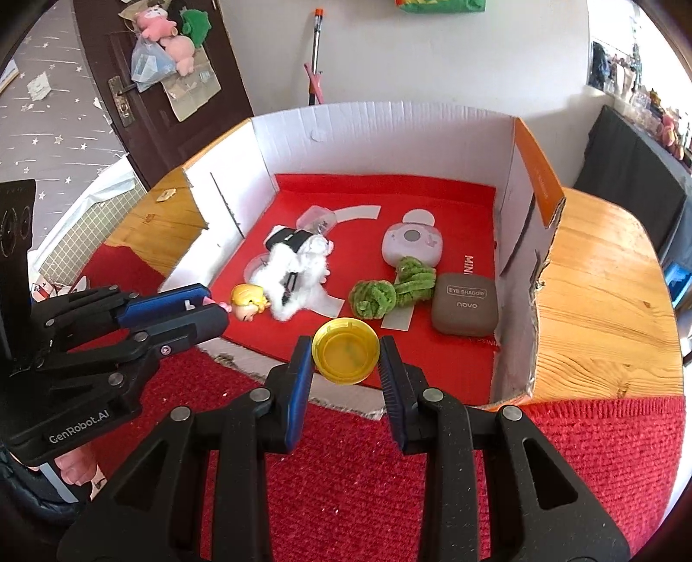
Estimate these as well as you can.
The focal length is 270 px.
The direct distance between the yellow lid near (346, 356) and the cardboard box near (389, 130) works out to 0.21 m.
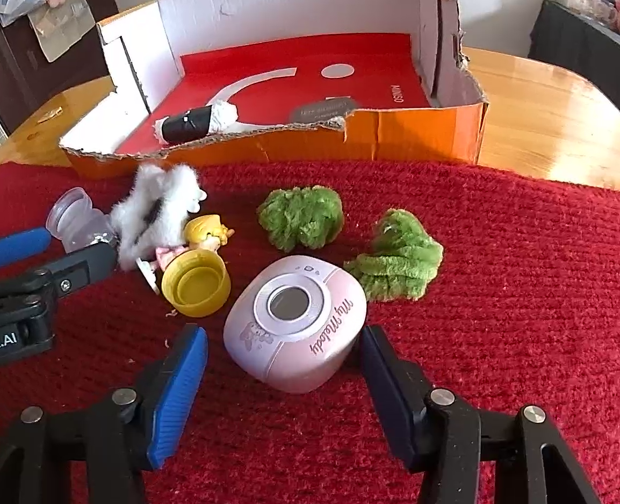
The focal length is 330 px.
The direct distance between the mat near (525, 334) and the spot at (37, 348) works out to 0.19 m.
